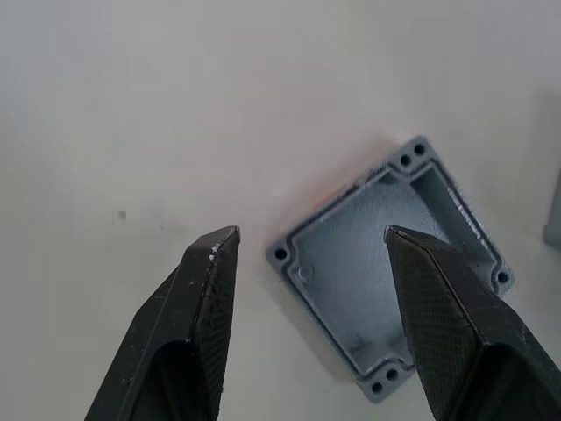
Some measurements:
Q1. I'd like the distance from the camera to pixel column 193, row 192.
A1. 5.0 inches.

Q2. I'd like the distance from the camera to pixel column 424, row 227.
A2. 5.4 inches.

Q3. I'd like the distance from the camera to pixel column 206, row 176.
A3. 5.0 inches.

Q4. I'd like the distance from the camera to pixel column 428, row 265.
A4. 2.9 inches.

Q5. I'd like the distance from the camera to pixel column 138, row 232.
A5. 4.9 inches.

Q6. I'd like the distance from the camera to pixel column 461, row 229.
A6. 5.2 inches.

